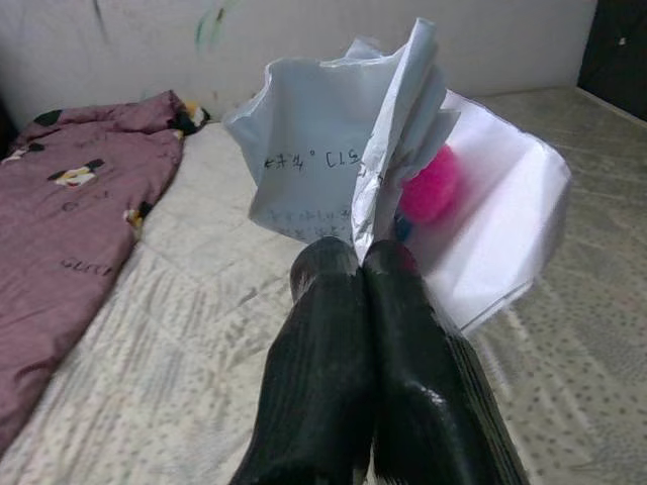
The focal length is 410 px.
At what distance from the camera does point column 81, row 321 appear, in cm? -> Maybe 63.7 centimetres.
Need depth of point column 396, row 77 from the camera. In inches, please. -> Maybe 4.0 inches.
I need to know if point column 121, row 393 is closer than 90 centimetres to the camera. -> yes
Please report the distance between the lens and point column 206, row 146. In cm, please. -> Maybe 116.6 centimetres.
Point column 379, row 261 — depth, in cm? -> It's roughly 8.9 centimetres from the lens.
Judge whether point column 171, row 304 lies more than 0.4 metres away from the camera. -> yes
